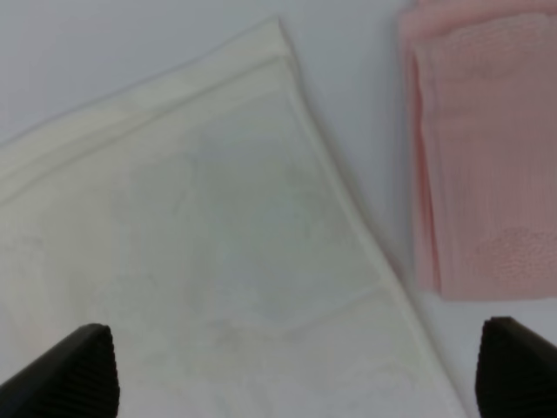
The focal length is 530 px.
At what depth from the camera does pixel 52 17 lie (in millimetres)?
253

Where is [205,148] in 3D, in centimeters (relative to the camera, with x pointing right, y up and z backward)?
(-3.5, 3.0, -24.1)

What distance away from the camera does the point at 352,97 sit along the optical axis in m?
0.23

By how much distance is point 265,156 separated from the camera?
23.6 cm

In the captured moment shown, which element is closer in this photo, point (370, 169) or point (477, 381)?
point (477, 381)

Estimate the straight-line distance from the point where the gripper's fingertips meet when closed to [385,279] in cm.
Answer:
11.2

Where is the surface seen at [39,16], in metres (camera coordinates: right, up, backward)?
(-0.116, 0.093, -0.254)

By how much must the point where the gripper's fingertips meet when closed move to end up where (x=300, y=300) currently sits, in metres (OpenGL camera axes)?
(0.004, -0.009, -0.111)

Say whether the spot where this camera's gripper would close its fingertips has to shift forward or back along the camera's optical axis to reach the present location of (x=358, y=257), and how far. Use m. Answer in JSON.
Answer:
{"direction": "forward", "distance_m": 0.106}

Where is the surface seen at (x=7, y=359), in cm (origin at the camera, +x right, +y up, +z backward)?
(-13.5, -7.1, -26.0)

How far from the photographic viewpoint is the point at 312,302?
0.23 meters

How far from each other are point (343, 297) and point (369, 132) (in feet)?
0.24

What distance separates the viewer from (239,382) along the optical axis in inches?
9.46

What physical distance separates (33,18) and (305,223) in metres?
0.16

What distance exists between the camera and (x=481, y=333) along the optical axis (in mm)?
109

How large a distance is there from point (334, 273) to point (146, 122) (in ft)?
0.36

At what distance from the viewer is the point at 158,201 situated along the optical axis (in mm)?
246

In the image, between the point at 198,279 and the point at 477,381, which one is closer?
the point at 477,381

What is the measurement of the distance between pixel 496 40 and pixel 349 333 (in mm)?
135

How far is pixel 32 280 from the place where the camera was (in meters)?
0.26

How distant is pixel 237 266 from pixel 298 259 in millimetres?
28

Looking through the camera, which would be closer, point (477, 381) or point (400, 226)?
point (477, 381)

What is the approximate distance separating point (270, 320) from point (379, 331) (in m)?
0.05

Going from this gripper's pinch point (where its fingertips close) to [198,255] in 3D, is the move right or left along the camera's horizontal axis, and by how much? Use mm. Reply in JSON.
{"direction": "left", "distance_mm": 42}

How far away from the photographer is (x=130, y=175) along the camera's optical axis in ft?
0.81
